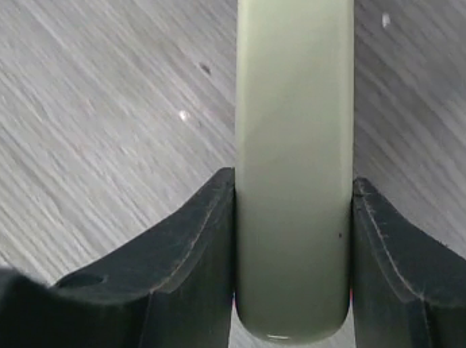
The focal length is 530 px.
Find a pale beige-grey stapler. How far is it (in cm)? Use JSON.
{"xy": [295, 95], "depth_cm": 12.2}
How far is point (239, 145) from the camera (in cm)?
12.3
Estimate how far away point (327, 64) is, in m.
0.122
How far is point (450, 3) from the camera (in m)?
0.163
